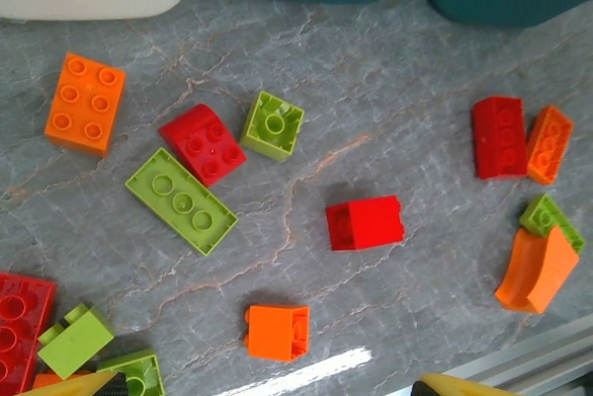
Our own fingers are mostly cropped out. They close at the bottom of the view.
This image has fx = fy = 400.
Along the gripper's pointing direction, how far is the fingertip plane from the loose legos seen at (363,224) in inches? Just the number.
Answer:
6.7
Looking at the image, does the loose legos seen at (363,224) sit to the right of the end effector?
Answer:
Yes
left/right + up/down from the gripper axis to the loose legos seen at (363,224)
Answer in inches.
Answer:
right 2.4, then down 1.1
